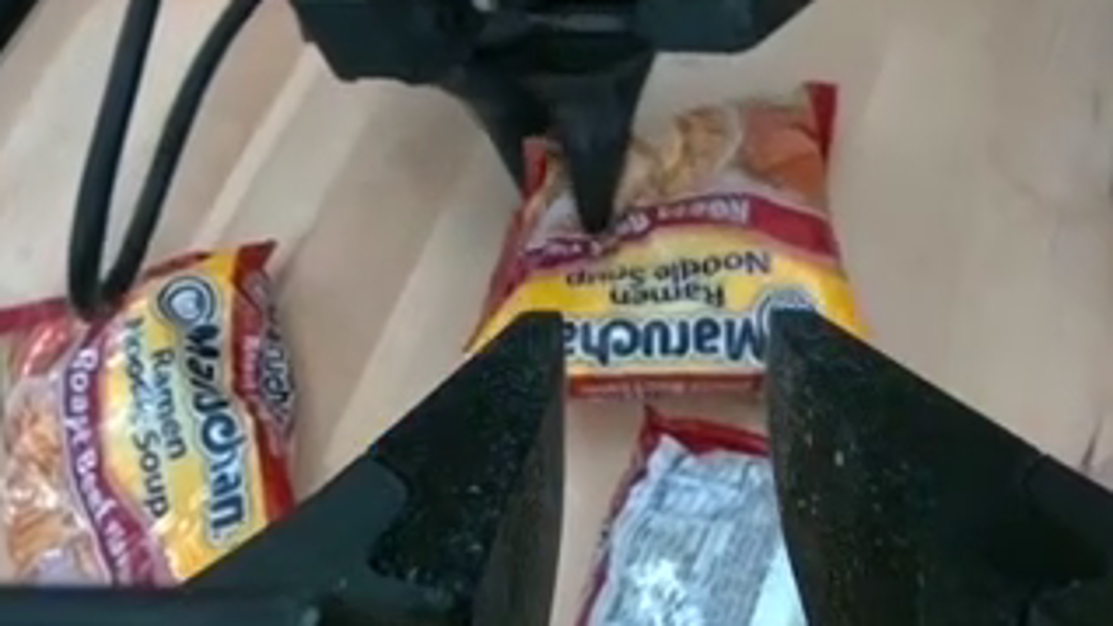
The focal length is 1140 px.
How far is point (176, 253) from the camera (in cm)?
45.2
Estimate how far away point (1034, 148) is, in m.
0.409
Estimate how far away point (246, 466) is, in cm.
36.3
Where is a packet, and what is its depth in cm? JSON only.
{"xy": [145, 400], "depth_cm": 37.5}
